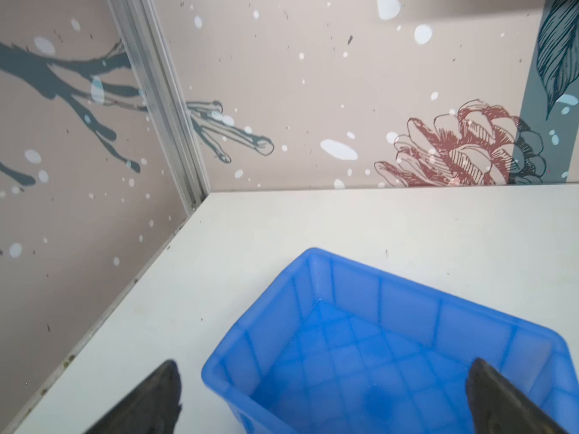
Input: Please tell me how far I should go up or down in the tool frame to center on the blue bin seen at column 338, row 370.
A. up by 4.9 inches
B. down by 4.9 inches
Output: B
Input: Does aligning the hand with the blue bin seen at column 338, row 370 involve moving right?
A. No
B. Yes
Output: B
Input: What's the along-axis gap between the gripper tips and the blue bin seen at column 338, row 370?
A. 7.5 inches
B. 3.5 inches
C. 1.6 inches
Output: B
